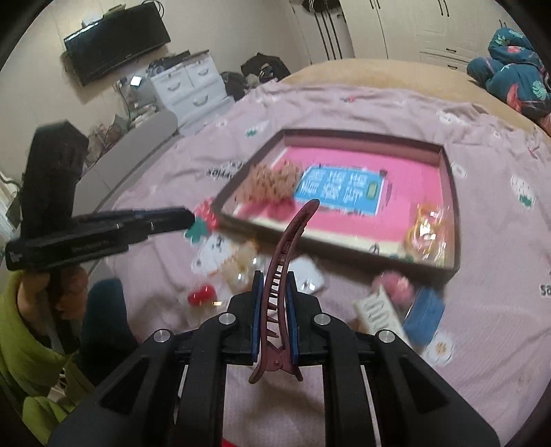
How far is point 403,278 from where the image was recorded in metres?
0.159

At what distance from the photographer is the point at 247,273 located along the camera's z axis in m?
0.212

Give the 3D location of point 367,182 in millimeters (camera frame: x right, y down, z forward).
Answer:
(133, -61, 275)

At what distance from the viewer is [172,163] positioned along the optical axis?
1.677ft

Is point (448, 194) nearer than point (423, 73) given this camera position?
Yes

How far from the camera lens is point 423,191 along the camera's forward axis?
0.785 feet

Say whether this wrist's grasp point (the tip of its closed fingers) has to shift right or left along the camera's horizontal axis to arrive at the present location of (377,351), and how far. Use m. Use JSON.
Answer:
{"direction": "right", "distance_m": 0.035}

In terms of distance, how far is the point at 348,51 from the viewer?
2.106 m

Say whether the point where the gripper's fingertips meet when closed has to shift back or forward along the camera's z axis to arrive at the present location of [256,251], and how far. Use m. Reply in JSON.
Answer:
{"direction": "forward", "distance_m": 0.100}

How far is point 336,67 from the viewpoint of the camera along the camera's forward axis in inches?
37.14

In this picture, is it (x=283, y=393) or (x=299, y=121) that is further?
(x=299, y=121)

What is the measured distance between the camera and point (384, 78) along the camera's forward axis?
0.638m

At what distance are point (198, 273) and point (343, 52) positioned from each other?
339.8 cm

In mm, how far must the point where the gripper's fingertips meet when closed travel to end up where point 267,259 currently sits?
115

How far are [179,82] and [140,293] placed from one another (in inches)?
55.36

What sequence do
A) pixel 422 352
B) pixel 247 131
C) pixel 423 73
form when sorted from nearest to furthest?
pixel 422 352 → pixel 247 131 → pixel 423 73

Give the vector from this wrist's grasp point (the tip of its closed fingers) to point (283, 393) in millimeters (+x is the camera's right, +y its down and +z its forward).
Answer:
(8, 112, 14)

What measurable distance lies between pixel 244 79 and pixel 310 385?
2071 millimetres

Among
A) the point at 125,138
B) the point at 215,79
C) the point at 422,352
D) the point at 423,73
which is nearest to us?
the point at 422,352

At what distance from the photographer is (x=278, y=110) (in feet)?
1.754

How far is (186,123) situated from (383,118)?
1285 mm

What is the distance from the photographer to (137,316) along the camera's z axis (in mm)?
241

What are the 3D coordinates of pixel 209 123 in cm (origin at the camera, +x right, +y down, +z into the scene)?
(-20.6, -33.2, 60.4)

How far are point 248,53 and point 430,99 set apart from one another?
7.391 feet

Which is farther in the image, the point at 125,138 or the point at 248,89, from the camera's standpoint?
the point at 248,89

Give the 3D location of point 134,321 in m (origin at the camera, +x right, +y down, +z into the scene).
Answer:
(-0.206, 0.142, 0.240)

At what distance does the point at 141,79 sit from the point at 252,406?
178.7 centimetres
